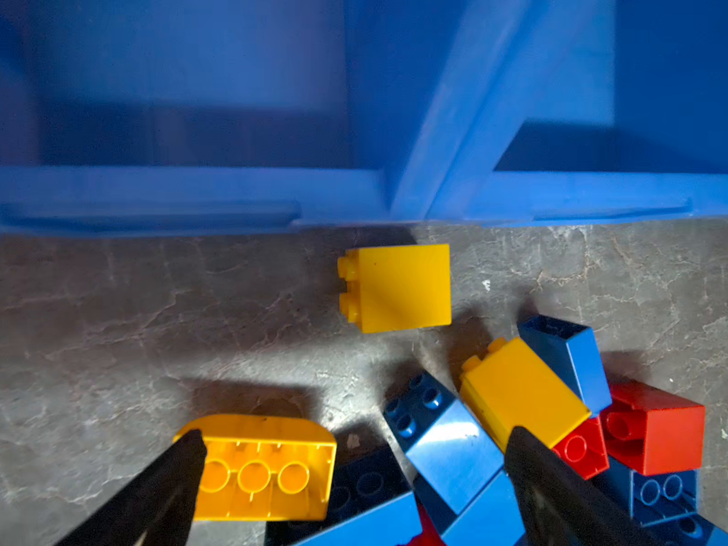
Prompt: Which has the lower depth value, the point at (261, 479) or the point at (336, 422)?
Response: The point at (261, 479).

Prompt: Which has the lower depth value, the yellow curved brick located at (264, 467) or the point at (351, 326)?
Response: The yellow curved brick located at (264, 467).

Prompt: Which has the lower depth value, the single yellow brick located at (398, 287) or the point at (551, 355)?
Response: The single yellow brick located at (398, 287).

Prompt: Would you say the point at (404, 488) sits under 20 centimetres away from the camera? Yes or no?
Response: Yes.

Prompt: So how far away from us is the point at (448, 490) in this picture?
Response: 13.4 centimetres.

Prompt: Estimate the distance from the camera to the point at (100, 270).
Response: 12.7 centimetres.

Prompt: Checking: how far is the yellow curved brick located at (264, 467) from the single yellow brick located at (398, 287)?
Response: 8.9 centimetres.

